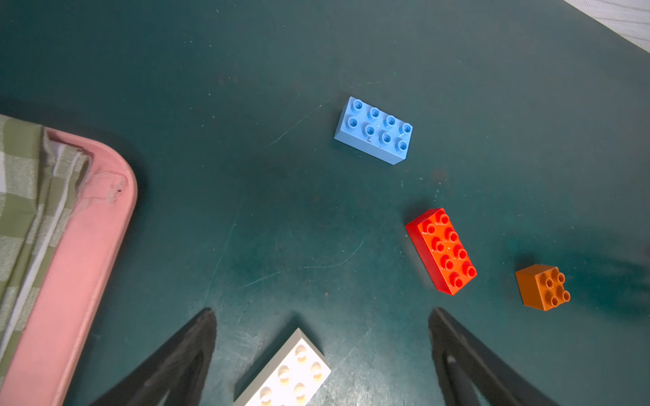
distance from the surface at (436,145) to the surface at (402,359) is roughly 18.6 cm
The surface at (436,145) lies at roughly 22.9 cm from the camera.
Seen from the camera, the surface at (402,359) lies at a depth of 19.0 cm.
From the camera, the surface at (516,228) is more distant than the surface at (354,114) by 4.4 cm.
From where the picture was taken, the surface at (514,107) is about 26.2 cm away.
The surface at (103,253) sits 14.7 cm from the camera.
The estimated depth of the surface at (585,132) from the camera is 28.5 cm.
